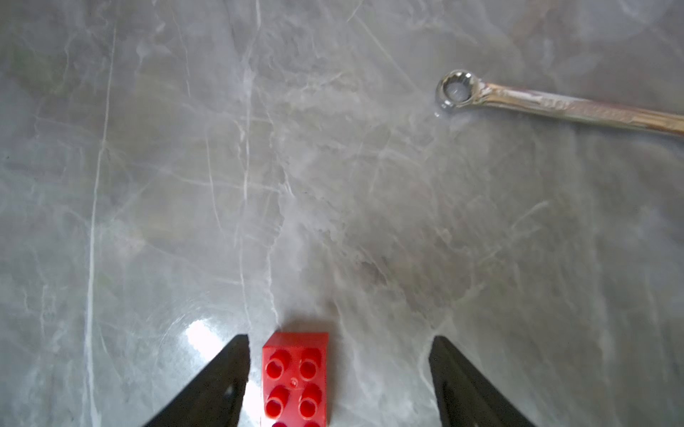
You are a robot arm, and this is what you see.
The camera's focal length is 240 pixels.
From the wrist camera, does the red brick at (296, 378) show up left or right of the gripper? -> Left, no doubt.
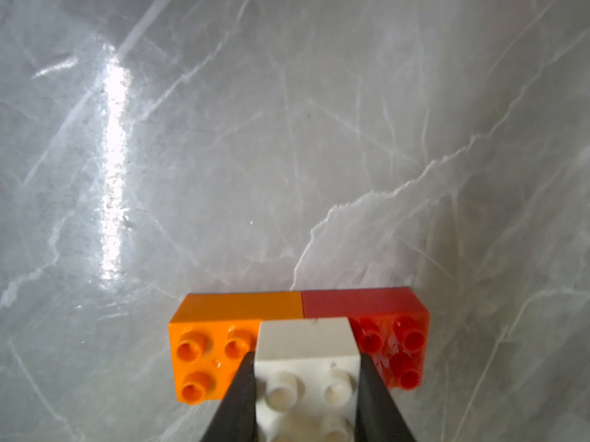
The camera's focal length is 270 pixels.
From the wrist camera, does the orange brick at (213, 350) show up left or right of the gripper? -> Left, no doubt.
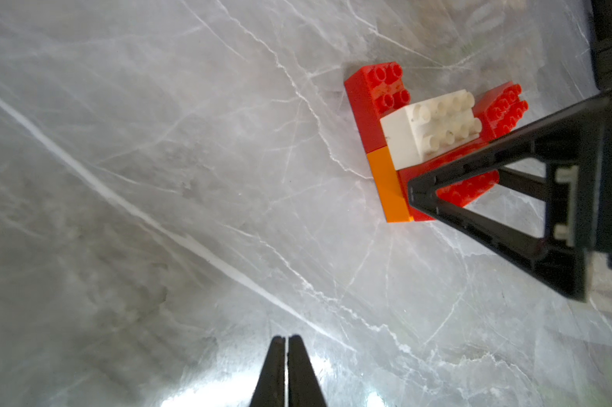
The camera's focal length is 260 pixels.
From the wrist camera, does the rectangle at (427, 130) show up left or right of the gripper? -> Right, no doubt.
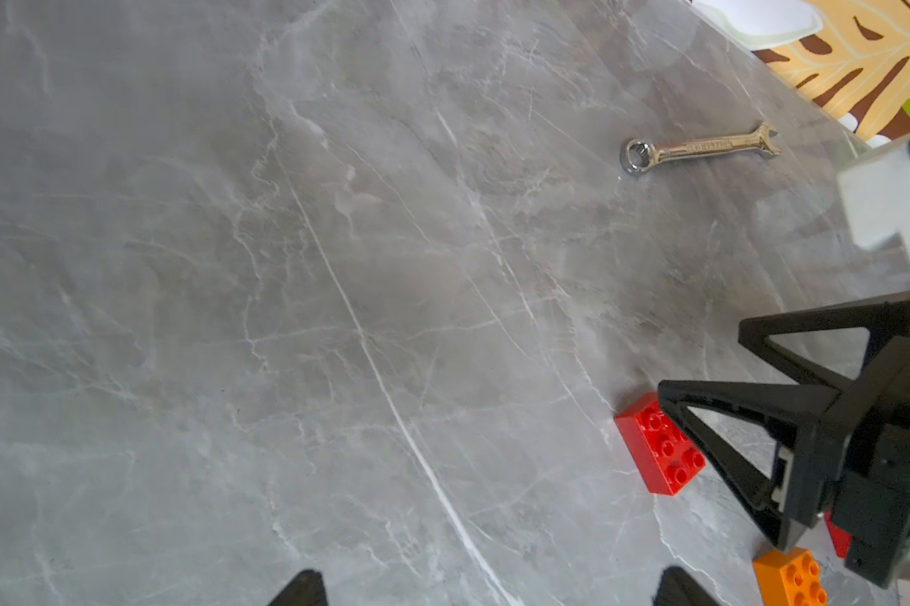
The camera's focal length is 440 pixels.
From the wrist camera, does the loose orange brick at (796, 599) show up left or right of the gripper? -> Right, no doubt.
